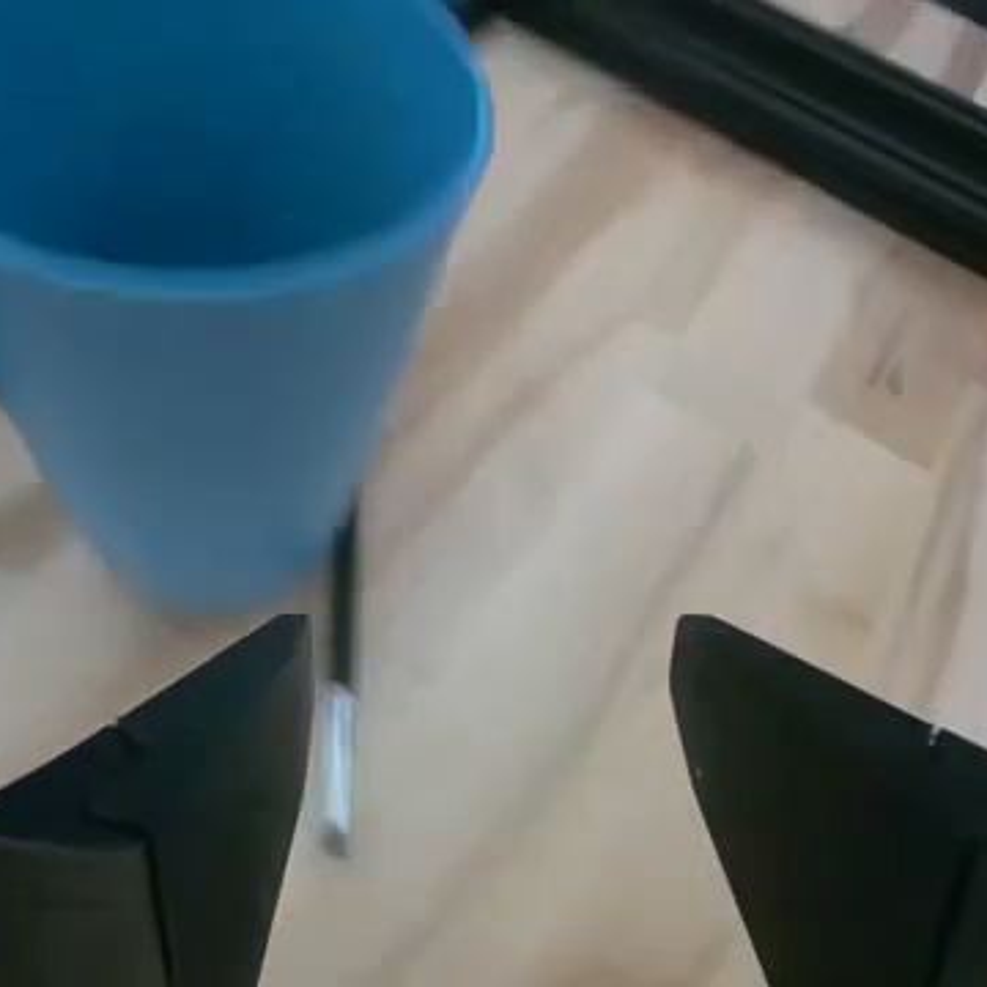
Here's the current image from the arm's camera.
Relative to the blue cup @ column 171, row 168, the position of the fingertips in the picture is lower.
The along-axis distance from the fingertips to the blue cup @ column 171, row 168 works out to 90mm.
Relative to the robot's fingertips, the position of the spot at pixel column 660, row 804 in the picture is lower.
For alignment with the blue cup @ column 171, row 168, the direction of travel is left.
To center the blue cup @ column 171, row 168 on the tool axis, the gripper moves 62mm left and 58mm up.
